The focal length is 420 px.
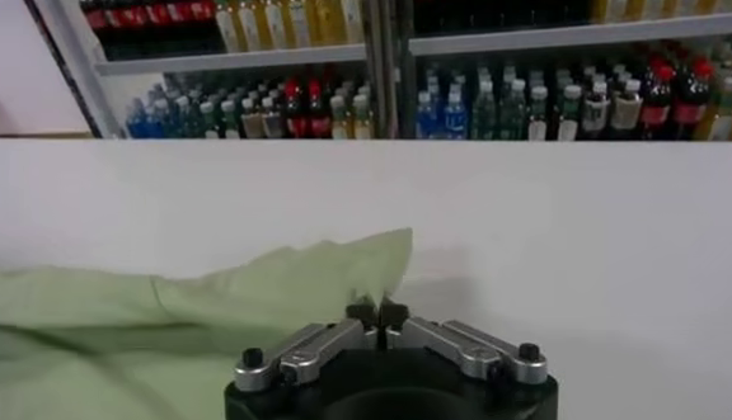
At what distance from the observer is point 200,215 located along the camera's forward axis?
38.9 cm

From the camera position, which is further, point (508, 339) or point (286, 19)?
point (286, 19)

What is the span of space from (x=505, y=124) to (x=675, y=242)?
2.989 feet

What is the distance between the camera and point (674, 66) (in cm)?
105.7

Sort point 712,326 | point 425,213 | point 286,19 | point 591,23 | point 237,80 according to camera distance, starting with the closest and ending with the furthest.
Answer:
point 712,326, point 425,213, point 591,23, point 286,19, point 237,80

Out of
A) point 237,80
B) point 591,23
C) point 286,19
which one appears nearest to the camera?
point 591,23

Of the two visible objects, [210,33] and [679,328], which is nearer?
[679,328]

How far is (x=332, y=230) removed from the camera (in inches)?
13.64

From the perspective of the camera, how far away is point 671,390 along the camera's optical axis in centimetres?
20.6

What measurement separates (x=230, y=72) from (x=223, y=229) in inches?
50.22

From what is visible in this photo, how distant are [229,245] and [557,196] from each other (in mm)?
274

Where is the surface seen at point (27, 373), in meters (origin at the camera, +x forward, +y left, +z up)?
(0.261, 0.213, -0.103)

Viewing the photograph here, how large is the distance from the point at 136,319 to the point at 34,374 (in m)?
0.063

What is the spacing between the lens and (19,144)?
597 mm

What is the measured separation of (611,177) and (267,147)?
351 mm

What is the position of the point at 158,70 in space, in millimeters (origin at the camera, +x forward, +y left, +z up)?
(1278, 628, 422)

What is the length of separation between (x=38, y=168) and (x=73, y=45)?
181.8 centimetres

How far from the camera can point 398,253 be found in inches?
11.33

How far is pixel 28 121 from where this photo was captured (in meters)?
2.308

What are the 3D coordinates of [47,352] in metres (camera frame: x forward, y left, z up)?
(0.272, 0.208, -0.093)

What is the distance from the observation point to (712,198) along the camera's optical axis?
322 millimetres

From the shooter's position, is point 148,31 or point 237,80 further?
point 237,80

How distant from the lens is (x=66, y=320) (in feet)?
0.957
